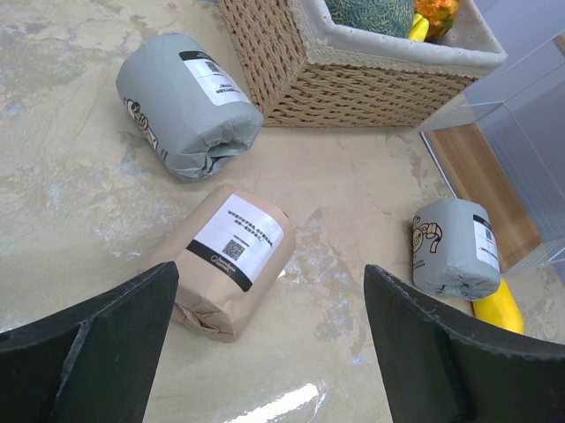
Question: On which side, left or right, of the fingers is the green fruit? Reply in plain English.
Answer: Right, as far as I can tell.

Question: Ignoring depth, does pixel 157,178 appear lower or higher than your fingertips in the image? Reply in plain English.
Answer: Pixel 157,178 is higher in the image.

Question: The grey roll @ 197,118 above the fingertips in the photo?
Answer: Yes.

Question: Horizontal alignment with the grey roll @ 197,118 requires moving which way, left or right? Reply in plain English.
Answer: Confirmed: left.

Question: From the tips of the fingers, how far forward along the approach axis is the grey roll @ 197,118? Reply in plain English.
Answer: 20.4 centimetres more.

